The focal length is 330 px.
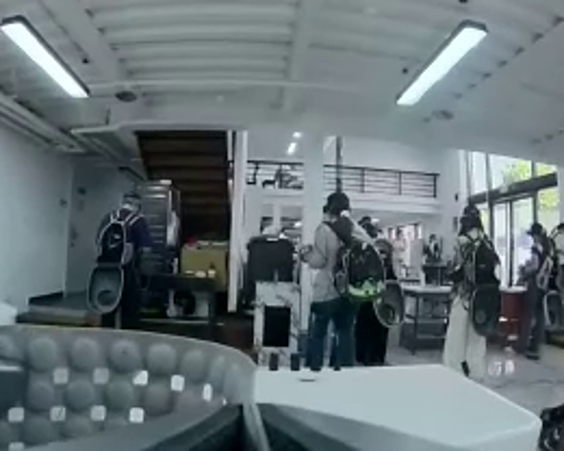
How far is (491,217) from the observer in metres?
4.26

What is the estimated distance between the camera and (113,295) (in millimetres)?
2651

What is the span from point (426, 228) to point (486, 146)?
1.35m

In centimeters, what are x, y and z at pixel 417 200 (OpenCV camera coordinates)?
(188.6, -35.2, 443.4)

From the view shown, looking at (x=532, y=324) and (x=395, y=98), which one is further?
(x=532, y=324)

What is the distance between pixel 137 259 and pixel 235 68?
6.630ft

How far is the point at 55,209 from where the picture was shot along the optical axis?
12.734ft

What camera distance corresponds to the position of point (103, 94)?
9.424 ft

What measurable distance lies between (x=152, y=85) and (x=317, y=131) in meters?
1.85

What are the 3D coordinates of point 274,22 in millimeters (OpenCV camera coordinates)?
(-34, -1547, 2287)

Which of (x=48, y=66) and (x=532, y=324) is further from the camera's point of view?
(x=532, y=324)

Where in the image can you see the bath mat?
(90, 376)

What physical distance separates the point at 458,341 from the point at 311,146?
253.6 centimetres

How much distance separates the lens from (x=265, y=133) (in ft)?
12.96

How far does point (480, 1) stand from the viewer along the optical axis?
1.86 m

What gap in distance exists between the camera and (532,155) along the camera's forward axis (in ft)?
12.60

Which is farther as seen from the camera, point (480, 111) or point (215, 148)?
point (215, 148)

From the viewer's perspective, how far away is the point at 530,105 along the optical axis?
3.03 meters
